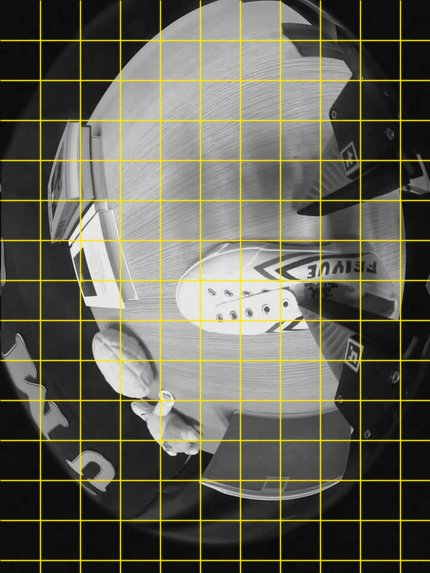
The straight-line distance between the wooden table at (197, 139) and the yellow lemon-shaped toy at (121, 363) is 40.8 cm.
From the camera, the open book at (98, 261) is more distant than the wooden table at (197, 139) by 12.9 cm.
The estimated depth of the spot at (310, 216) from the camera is 16.2 cm.
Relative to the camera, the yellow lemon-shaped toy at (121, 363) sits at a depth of 33.2 cm.
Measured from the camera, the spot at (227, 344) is 28.3 cm away.
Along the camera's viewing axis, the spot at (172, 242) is 25.1 cm out.
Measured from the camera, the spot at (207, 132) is 16.9 cm away.
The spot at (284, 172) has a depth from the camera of 15.5 cm.
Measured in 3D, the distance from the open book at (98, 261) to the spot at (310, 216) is 38.8 cm.
